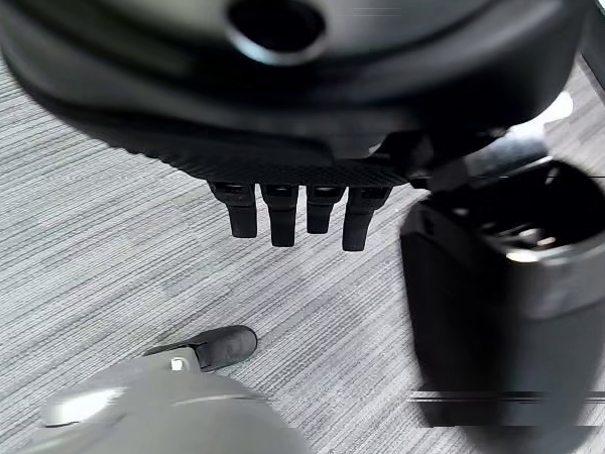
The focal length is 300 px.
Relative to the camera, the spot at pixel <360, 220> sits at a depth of 6.6 inches.
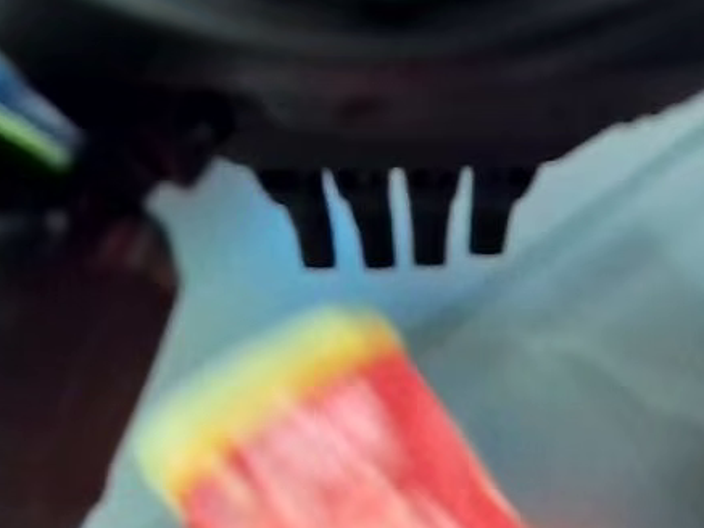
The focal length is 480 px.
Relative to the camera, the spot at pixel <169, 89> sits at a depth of 2.5 inches.
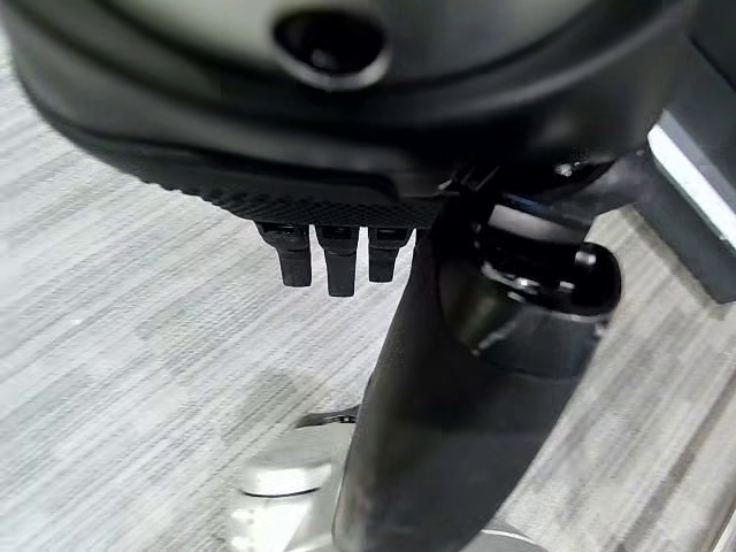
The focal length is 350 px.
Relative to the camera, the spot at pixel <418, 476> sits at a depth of 3.2 inches.
